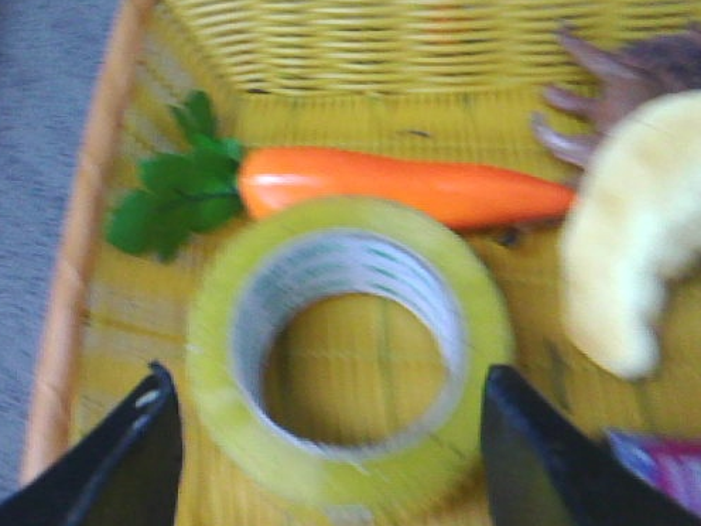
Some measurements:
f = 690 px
what is distance of the yellow tape roll at x=346, y=348 to the camera
Measure in mm. -> 291
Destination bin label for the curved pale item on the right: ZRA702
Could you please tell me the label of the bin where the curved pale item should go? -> The curved pale item should go in the bin labelled ZRA702.
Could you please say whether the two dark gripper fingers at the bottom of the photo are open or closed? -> The gripper fingers are open, with a wide gap between them.
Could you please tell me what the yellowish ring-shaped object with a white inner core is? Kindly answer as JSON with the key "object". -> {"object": "roll of tape"}
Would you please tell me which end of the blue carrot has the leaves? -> The carrot is actually orange, and its green leaves are at the left end.
Looking at this photo, what's the depth of the yellow basket at x=304, y=19 (mm)? -> 333
Compute the norm of the vector from the point at x=136, y=65 to the yellow banana at x=656, y=215. Measure in mm. -> 224
